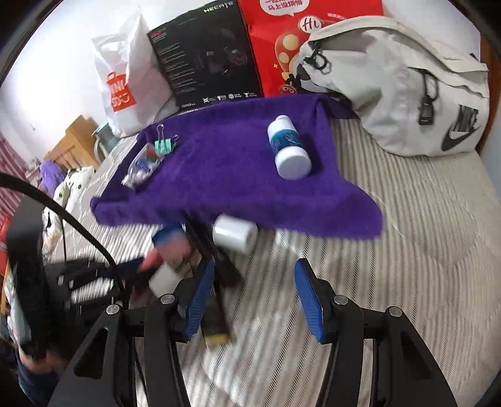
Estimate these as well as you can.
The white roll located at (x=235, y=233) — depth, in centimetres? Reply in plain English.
The white roll located at (x=235, y=233) lies at roughly 16.2cm from the camera.
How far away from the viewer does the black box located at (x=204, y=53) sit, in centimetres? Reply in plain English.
The estimated depth of the black box located at (x=204, y=53) from the camera is 26.7cm.
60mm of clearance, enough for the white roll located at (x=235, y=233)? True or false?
True.
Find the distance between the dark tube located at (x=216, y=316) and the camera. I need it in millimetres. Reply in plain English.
Seen from the camera, the dark tube located at (x=216, y=316) lies at a depth of 141mm.
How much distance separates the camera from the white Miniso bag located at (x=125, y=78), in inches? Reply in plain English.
The distance between the lens and the white Miniso bag located at (x=125, y=78) is 10.5in.
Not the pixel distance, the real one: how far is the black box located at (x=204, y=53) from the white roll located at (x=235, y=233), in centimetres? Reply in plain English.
A straight line from the black box located at (x=204, y=53) to the white roll located at (x=235, y=233) would be 35.4cm long.
